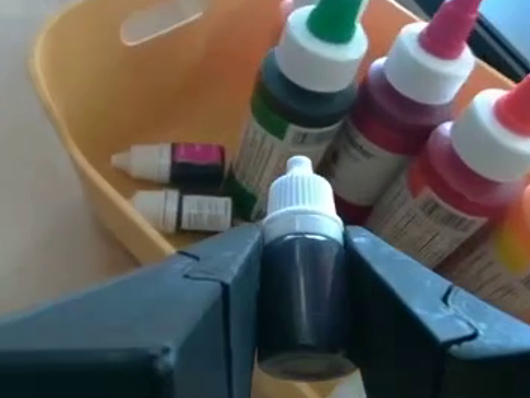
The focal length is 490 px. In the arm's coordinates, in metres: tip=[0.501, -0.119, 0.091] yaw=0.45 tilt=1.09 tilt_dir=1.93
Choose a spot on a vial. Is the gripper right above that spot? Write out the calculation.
Vial: pixel (299, 265)
Going straight down, the gripper lands at: (305, 246)
Error right in the image ≈ -0.005 m
Error up in the image ≈ -0.012 m
Image right, in the arm's axes = (cos(yaw), sin(yaw)) = (cos(0.45), sin(0.45)) = (0.900, 0.435)
Image up, in the arm's axes = (-sin(yaw), cos(yaw)) = (-0.435, 0.900)
Move = error right × image right + error up × image up = -0.005 × (0.900, 0.435) + (-0.012) × (-0.435, 0.900) = (0.001, -0.013) m
Target = tip + move = (0.501, -0.119) + (0.001, -0.013) = (0.502, -0.132) m
Distance to move = √(0.001² + (-0.013)²) = 0.013 m
Lined up (within 0.02 m)? 0.013 < 0.02, so yes
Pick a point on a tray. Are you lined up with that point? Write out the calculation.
Tray: pixel (95, 56)
Going straight down, the gripper lands at: (305, 246)
Error right in the image ≈ -0.067 m
Error up in the image ≈ 0.087 m
Image right, in the arm's axes = (cos(yaw), sin(yaw)) = (cos(0.45), sin(0.45)) = (0.900, 0.435)
Image up, in the arm's axes = (-sin(yaw), cos(yaw)) = (-0.435, 0.900)
Move = error right × image right + error up × image up = -0.067 × (0.900, 0.435) + 0.087 × (-0.435, 0.900) = (-0.098, 0.049) m
Target = tip + move = (0.501, -0.119) + (-0.098, 0.049) = (0.403, -0.070) m
Distance to move = √((-0.098)² + 0.049²) = 0.110 m
Lined up (within 0.02 m)? 0.110 ≥ 0.02, so no
